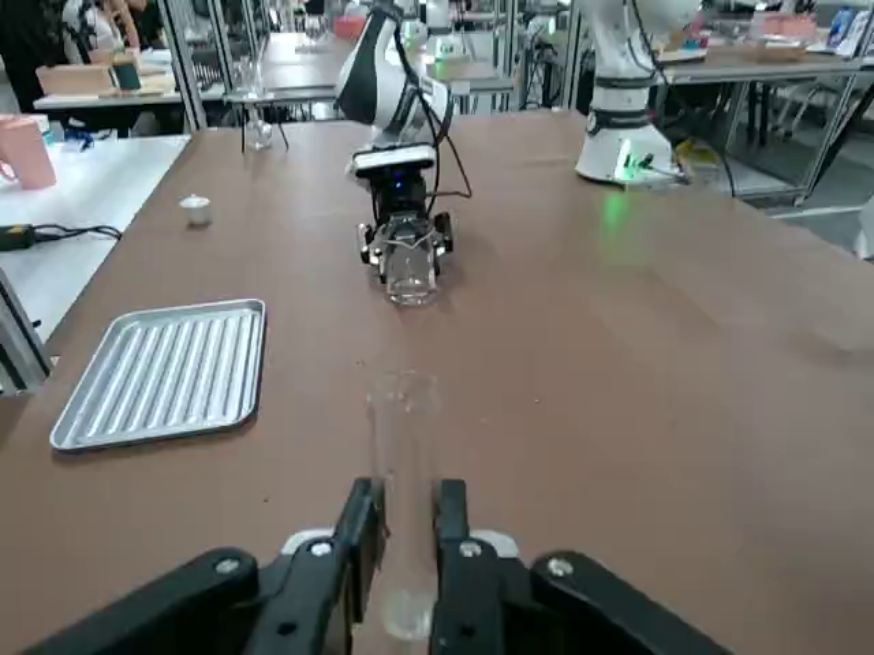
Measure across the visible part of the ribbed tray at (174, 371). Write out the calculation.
Physical span ≈ 20.0 cm
Edge pixels: (77, 385), (261, 361)
Span in pixels = √((261 − 77)² + (385 − 361)²) = 186 px
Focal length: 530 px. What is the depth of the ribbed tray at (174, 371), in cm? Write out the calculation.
Distance = focal length × physical span / span in pixels = 530 × 20.0 / 186 = 57.0 cm
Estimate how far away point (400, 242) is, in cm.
73.6
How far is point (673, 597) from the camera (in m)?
0.392
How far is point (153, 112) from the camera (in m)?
2.134
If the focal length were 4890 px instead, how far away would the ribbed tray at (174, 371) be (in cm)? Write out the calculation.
Distance = focal length × physical span / span in pixels = 4890 × 20.0 / 186 = 525.8 cm
